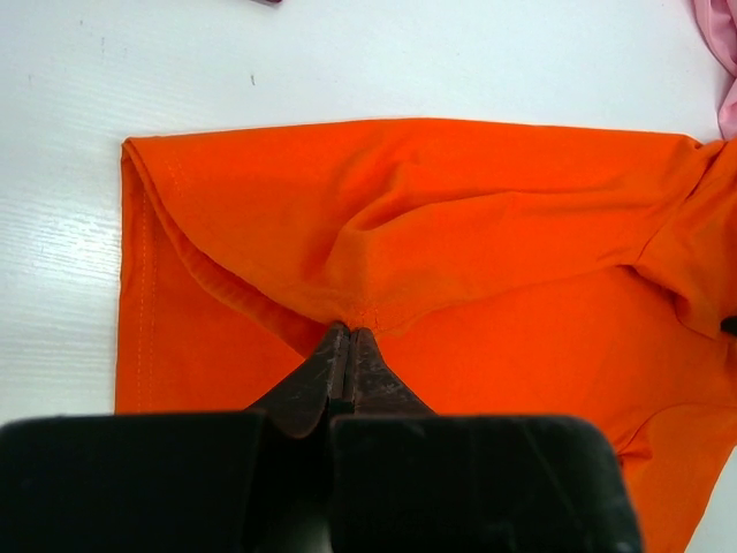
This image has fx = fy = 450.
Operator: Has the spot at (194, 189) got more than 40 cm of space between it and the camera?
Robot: no
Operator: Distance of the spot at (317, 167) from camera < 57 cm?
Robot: yes
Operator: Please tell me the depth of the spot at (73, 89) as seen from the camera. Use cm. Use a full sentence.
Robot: Along the camera's viewing axis, the spot at (73, 89) is 23.9 cm out.
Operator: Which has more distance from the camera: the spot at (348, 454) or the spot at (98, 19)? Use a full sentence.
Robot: Out of the spot at (98, 19) and the spot at (348, 454), the one further from the camera is the spot at (98, 19).
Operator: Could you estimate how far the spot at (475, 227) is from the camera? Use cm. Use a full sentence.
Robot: By my estimate, the spot at (475, 227) is 32.0 cm from the camera.
